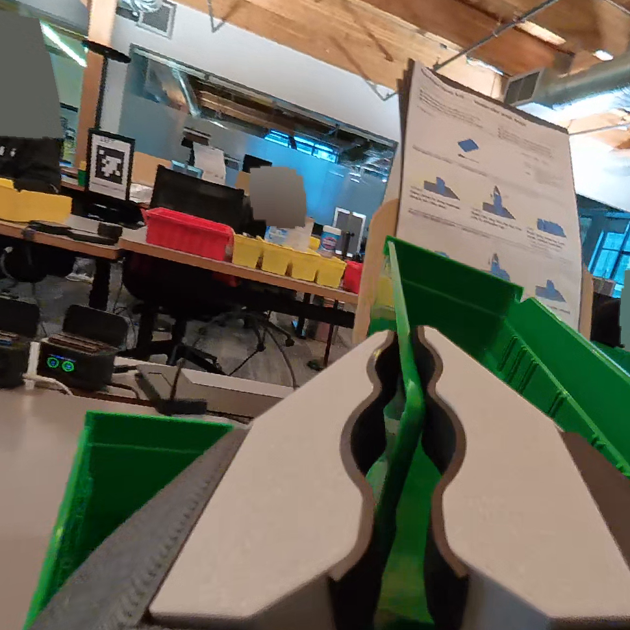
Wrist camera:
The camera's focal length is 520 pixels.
Any idea how far the surface at (556, 19) is from the surface at (469, 574)?
1) 552.6 centimeters 2) 941.2 centimeters
-> 1) 552.6 centimeters
Quick one: depth of the surface at (516, 352)?
1) 29.0 centimeters 2) 77.5 centimeters 3) 47.4 centimeters 4) 126.6 centimeters
-> 1) 29.0 centimeters
If I'm looking through this camera, how far away is the surface at (1, 318)?
1) 144.1 centimeters 2) 69.6 centimeters
-> 2) 69.6 centimeters
How much extra depth does the surface at (225, 367) have over the surface at (500, 132)?
1) 240.7 centimeters 2) 129.4 centimeters
-> 1) 240.7 centimeters
Compute the depth of the surface at (610, 15) in camera coordinates.
1) 450.7 centimeters 2) 645.5 centimeters 3) 314.6 centimeters
-> 1) 450.7 centimeters
